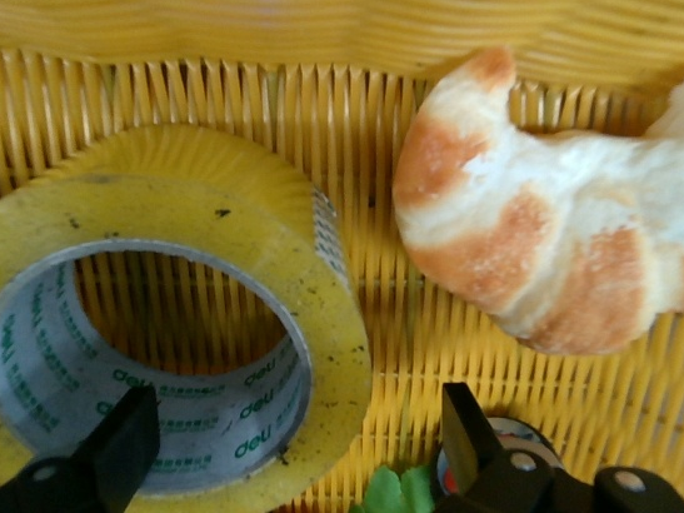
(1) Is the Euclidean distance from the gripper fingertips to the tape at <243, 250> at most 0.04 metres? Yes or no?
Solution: No
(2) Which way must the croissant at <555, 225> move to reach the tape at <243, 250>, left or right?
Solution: left
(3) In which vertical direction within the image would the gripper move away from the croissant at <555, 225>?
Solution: down
